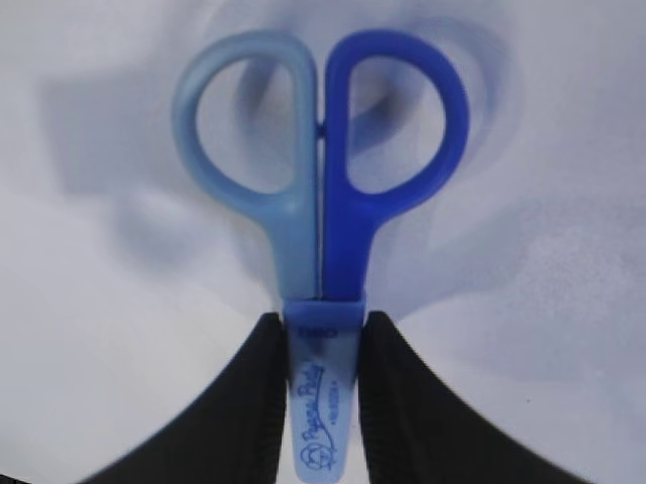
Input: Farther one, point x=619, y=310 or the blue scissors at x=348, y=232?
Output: point x=619, y=310
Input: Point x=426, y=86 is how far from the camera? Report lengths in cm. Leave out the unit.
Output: 9.5
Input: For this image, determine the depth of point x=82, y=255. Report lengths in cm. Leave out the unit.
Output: 12.4
